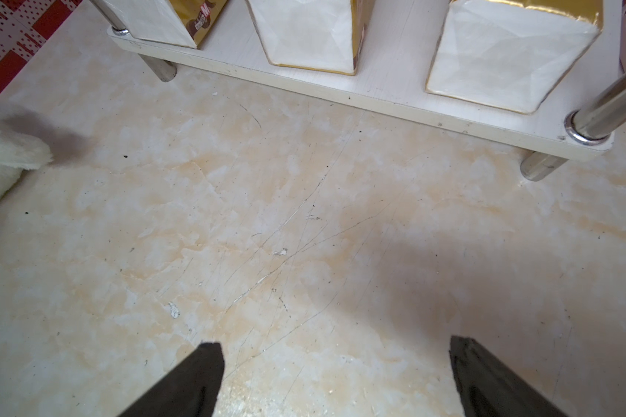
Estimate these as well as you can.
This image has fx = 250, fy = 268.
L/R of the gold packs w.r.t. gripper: Right.
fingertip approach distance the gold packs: 13 centimetres.
